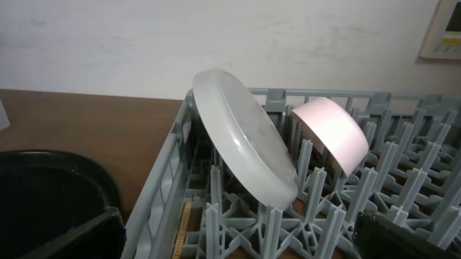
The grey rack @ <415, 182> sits 252mm from the gripper's fingertips.
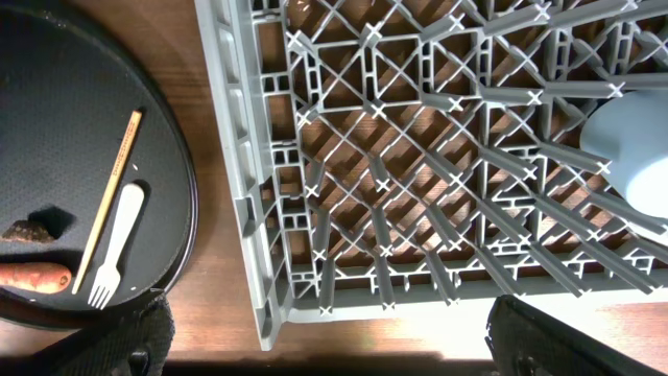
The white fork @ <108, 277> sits 401mm from the gripper's fingertips.
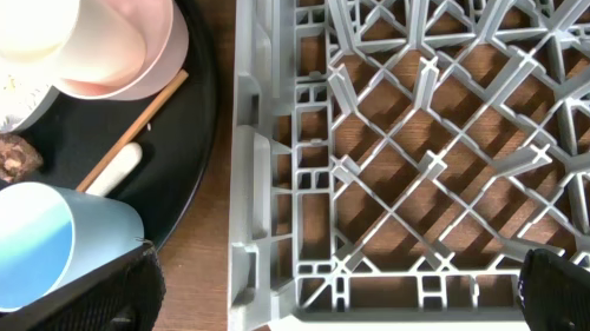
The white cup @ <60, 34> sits 272mm from the gripper's fingertips.
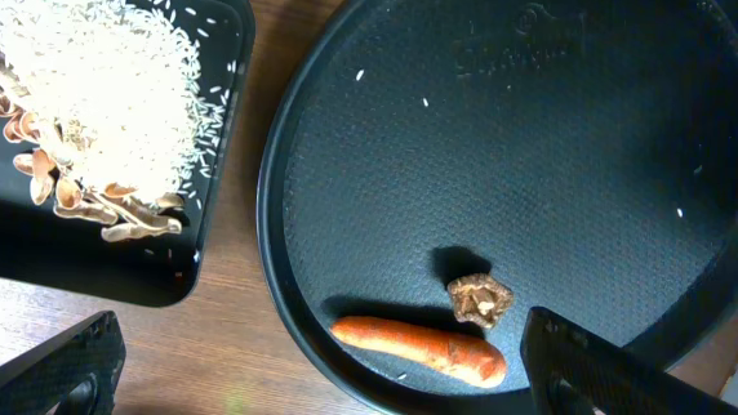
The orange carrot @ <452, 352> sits 231mm from the gripper's fingertips.
